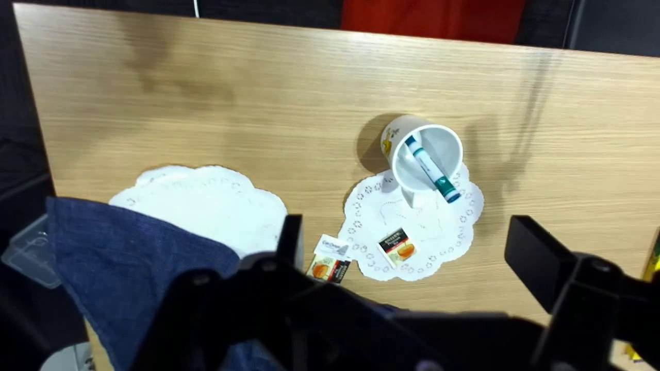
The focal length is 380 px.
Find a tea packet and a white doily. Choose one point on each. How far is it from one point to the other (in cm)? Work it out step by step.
Tea packet: pixel (397, 247), depth ≈ 64.0 cm
White doily: pixel (418, 232), depth ≈ 63.6 cm
Difference across the image ≈ 4.3 cm
Depth difference = 64.0 - 63.6 = 0.4 cm
Total distance = √(difference across the image² + depth difference²) = √(4.3² + 0.4²) = 4.3 cm
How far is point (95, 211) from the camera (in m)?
0.519
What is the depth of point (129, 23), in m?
0.438
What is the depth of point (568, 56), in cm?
55.8
